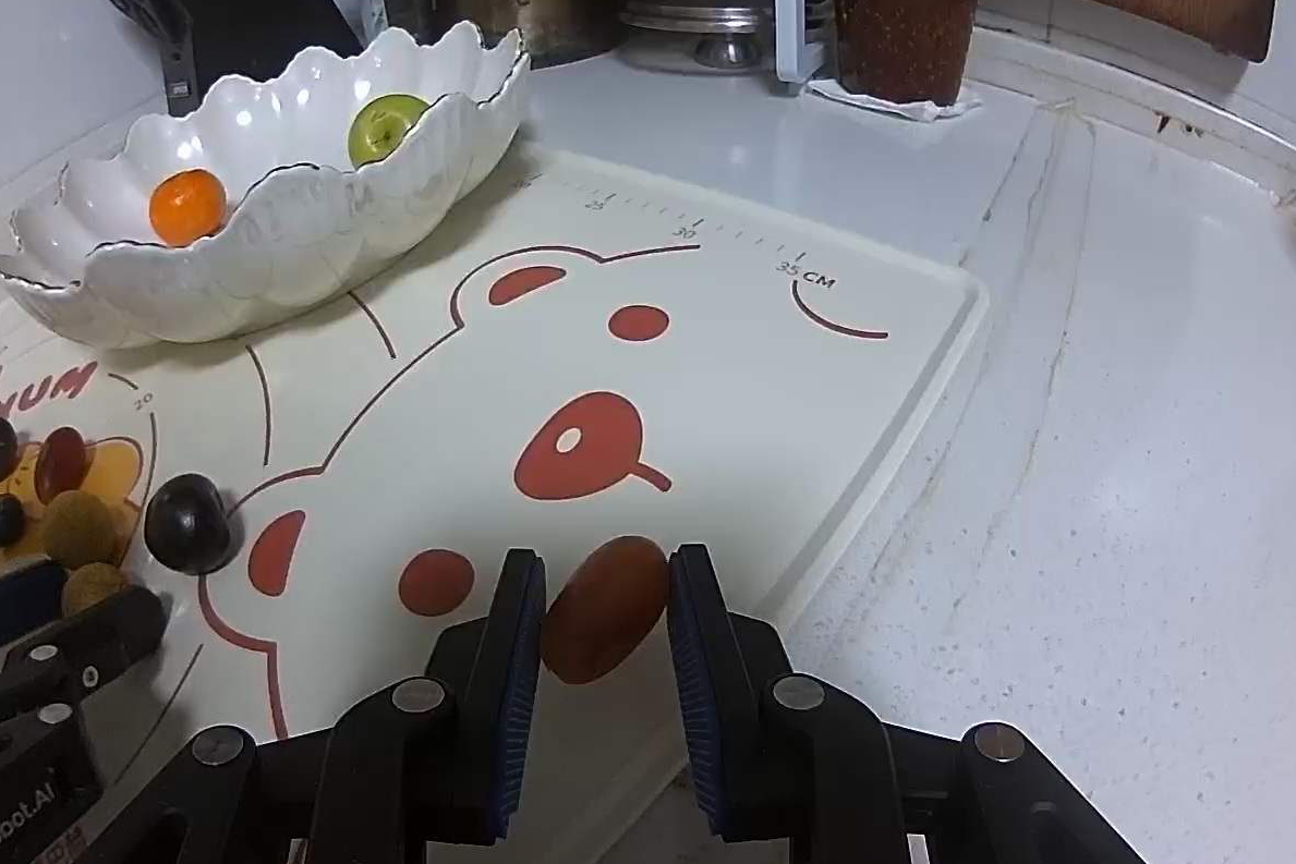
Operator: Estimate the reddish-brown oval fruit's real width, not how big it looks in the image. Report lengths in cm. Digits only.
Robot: 1.8
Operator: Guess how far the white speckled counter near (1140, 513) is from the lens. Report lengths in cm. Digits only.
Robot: 14.7
